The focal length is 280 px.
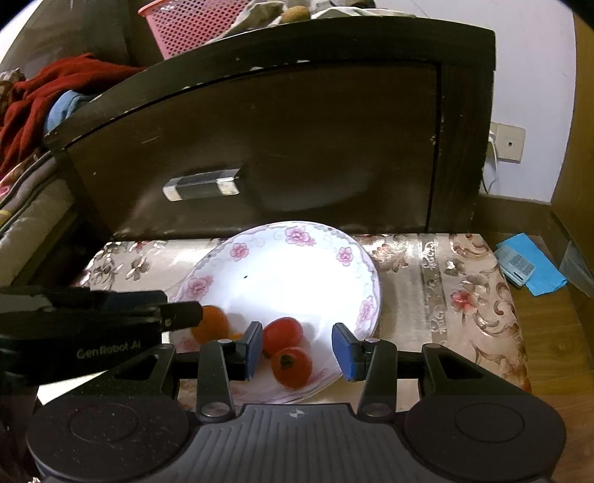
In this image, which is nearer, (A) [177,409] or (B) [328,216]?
(A) [177,409]

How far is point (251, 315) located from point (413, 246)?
17.0 cm

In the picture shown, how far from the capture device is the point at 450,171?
0.680ft

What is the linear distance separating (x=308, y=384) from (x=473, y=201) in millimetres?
217

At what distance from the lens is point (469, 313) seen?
0.200 m

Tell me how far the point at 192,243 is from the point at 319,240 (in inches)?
6.69

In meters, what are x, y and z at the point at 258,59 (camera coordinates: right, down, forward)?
(-0.032, -0.158, 0.171)

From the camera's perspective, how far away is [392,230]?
0.270 m

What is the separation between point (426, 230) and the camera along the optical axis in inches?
10.13

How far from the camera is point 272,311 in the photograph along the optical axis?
0.802 feet

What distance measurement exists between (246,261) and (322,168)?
0.120 metres

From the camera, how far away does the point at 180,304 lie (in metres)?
0.172

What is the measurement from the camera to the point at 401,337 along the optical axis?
20.4cm

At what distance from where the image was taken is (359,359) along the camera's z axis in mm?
94

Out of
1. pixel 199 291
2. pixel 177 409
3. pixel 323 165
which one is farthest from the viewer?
pixel 199 291

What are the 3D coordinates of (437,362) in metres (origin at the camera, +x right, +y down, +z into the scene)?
(0.043, 0.031, 0.074)

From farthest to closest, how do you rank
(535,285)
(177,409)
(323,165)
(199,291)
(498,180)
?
(498,180) > (535,285) > (199,291) > (323,165) > (177,409)

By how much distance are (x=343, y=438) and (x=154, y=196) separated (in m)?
0.336

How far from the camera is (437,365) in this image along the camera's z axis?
0.072 meters

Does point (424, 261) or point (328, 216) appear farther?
point (328, 216)

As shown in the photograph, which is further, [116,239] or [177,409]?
[116,239]

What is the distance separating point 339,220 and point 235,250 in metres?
0.111

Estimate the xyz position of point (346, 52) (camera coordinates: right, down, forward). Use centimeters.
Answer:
(3.4, -15.3, 15.7)
